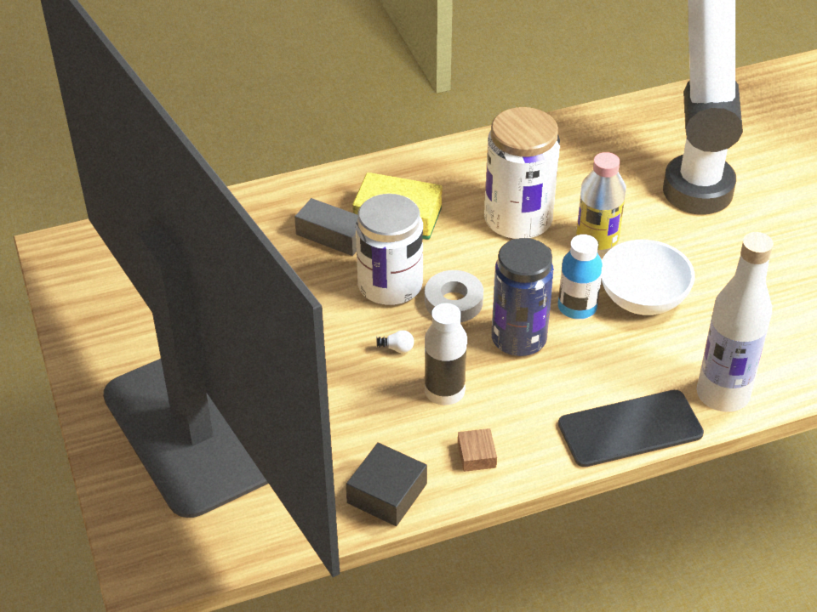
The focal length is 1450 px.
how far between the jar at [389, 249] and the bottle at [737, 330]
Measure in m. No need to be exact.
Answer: 0.4 metres.
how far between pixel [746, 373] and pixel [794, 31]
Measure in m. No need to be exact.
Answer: 2.0 metres.
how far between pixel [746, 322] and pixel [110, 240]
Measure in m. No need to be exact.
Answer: 0.7 metres.
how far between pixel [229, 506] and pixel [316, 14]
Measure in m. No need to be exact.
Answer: 2.1 metres.
